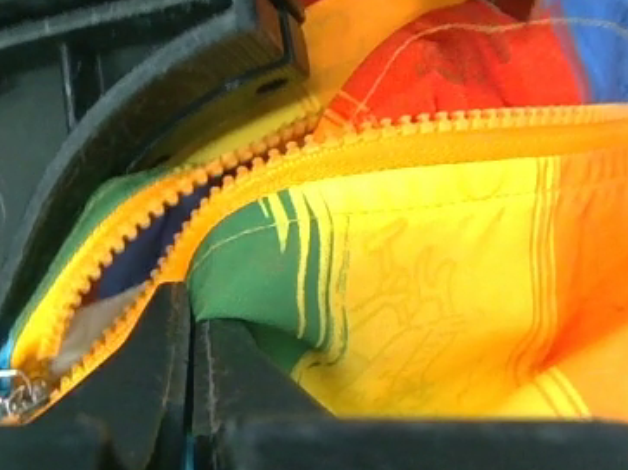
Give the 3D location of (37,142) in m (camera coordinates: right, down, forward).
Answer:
(-0.053, -0.017, 0.136)

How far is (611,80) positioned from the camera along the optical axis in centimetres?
23.6

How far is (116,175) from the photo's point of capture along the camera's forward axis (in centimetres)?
14.1

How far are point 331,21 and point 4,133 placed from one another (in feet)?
0.27

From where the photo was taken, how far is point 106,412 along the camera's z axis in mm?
82

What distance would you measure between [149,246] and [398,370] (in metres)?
0.06

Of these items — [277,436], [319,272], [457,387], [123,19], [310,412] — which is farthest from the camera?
[457,387]

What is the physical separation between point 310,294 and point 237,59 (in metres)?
0.04

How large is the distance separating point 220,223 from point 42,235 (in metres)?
0.03

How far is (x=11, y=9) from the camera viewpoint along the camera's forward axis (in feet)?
0.39

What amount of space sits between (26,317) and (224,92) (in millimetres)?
58

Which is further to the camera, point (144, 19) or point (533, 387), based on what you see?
point (533, 387)

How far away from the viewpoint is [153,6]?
120 millimetres

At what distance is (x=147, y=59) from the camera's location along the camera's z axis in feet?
0.40

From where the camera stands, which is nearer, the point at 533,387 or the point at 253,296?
the point at 253,296

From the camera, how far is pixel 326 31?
17.9 centimetres

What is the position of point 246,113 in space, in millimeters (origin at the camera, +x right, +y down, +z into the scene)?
(-15, -25, 155)

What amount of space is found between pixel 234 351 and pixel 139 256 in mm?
46

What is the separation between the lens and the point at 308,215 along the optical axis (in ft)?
0.47

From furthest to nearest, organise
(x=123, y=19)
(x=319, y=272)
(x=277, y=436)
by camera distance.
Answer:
(x=319, y=272)
(x=123, y=19)
(x=277, y=436)

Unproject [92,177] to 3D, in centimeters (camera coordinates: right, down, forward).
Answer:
(-4.1, -1.1, 13.4)

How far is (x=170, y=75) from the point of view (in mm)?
123

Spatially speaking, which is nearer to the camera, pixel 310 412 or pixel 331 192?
pixel 310 412
